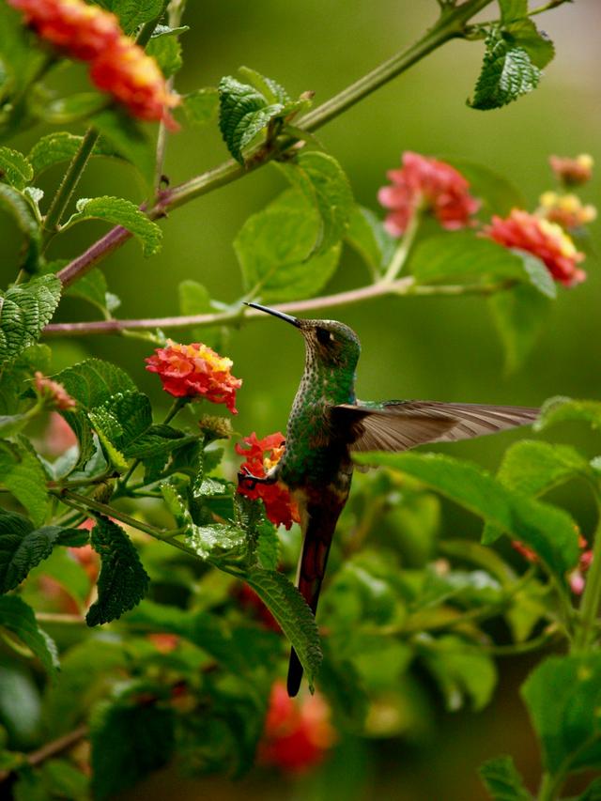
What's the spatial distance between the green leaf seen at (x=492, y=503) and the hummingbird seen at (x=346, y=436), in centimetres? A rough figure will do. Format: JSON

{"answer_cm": 8}

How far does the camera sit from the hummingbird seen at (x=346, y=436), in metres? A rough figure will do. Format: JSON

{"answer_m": 0.47}

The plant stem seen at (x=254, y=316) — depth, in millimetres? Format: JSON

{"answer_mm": 517}

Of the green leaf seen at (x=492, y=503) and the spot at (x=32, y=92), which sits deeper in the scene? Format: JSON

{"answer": "green leaf seen at (x=492, y=503)"}

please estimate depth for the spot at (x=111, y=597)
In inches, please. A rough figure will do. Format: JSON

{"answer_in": 15}

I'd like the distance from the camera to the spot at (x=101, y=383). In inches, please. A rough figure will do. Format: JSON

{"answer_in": 16}

